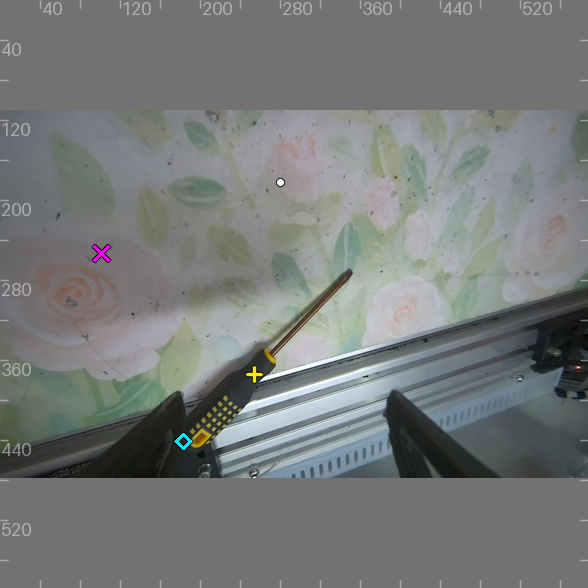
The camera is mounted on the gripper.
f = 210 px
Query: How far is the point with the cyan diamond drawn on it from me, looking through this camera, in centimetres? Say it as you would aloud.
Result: seventeen centimetres
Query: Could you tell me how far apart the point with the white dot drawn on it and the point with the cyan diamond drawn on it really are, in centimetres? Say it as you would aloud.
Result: twenty-one centimetres
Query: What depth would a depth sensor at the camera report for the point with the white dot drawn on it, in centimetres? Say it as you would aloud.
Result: fifteen centimetres
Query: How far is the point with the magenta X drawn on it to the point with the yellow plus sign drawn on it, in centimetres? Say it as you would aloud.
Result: fourteen centimetres
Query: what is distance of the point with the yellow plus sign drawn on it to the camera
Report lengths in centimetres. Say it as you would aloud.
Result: seventeen centimetres
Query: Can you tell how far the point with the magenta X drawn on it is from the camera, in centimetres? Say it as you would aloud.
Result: fourteen centimetres
